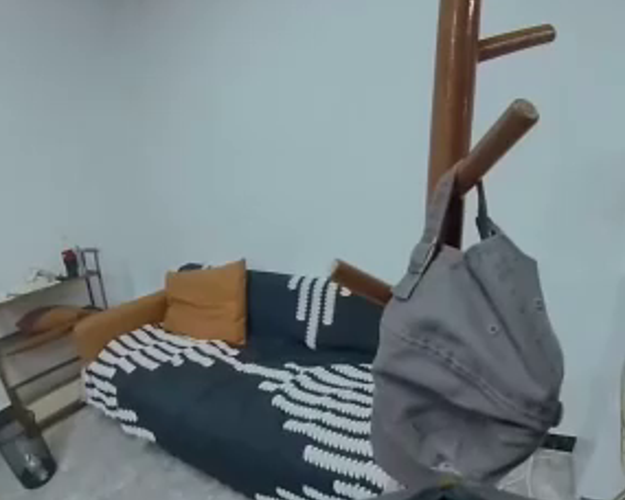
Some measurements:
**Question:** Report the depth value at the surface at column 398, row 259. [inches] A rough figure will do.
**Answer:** Around 50 in.

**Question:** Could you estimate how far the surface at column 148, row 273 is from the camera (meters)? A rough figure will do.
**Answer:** It's about 2.19 m away.

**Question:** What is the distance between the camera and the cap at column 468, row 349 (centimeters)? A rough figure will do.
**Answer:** The camera is 16 cm from the cap at column 468, row 349.

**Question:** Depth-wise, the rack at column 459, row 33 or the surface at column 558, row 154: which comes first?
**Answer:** That would be the rack at column 459, row 33.

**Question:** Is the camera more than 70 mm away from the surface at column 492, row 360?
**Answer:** yes

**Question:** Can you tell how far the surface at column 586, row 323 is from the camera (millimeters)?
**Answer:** Looks like 851 mm.

